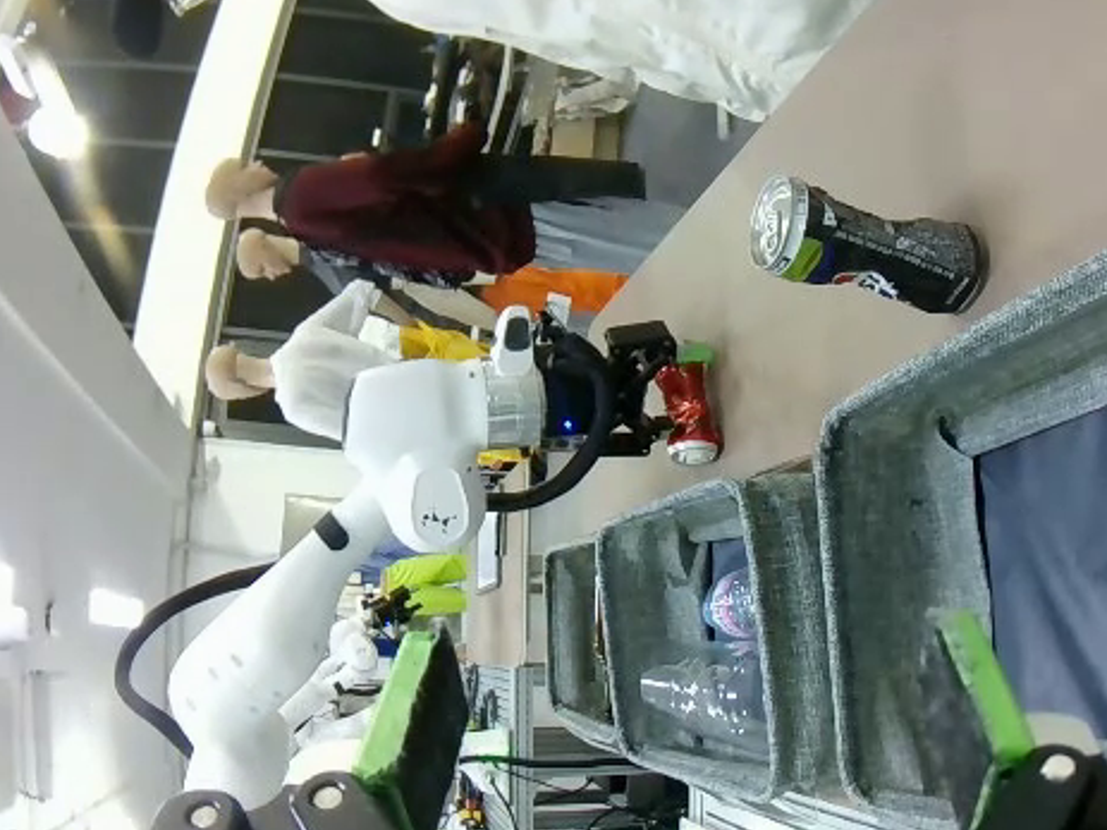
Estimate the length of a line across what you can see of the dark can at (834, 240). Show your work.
Actual size ~ 14.1 cm
Edges: (752, 218), (985, 282)
Apparent size = sqrt((985 - 752)**2 + (282 - 218)**2) = 242 px
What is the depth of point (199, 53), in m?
4.97
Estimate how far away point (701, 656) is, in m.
0.77
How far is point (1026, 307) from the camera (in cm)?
33.0
